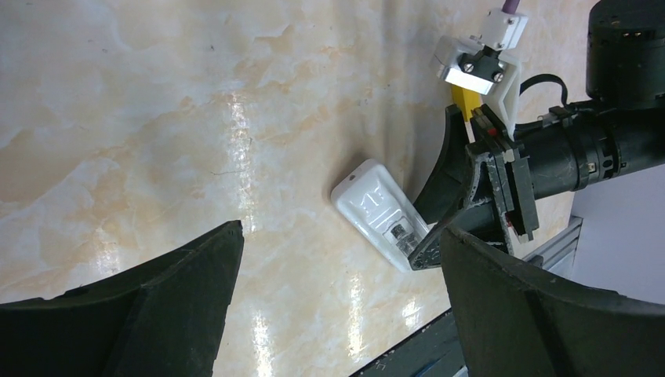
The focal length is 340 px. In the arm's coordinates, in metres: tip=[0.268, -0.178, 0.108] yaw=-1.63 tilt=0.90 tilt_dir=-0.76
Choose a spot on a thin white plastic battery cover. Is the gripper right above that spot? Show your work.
Thin white plastic battery cover: at (368, 196)
Spot straight below the gripper: (246, 192)
Gap right in the image ≈ 0.095 m
Gap up in the image ≈ -0.015 m
Image right, in the arm's axes = (cos(yaw), sin(yaw)) = (cos(-1.63), sin(-1.63)) = (-0.059, -0.998)
Image up, in the arm's axes = (-sin(yaw), cos(yaw)) = (0.998, -0.059)
Move = gap right × image right + gap up × image up = 0.095 × (-0.059, -0.998) + (-0.015) × (0.998, -0.059) = (-0.021, -0.094) m
New position = tip + move = (0.268, -0.178) + (-0.021, -0.094) = (0.247, -0.272) m
Length of the move = √((-0.021)² + (-0.094)²) = 0.096 m
Lined up (within 0.02 m)? 0.096 ≥ 0.02, so no
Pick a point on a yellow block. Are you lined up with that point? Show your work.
Yellow block: at (465, 97)
Spot straight below the gripper: (246, 192)
Gap right in the image ≈ 0.221 m
Gap up in the image ≈ 0.064 m
Image right, in the arm's axes = (cos(yaw), sin(yaw)) = (cos(-1.63), sin(-1.63)) = (-0.059, -0.998)
Image up, in the arm's axes = (-sin(yaw), cos(yaw)) = (0.998, -0.059)
Move = gap right × image right + gap up × image up = 0.221 × (-0.059, -0.998) + 0.064 × (0.998, -0.059) = (0.051, -0.224) m
New position = tip + move = (0.268, -0.178) + (0.051, -0.224) = (0.319, -0.402) m
Length of the move = √(0.051² + (-0.224)²) = 0.230 m
Lined up (within 0.02 m)? 0.230 ≥ 0.02, so no
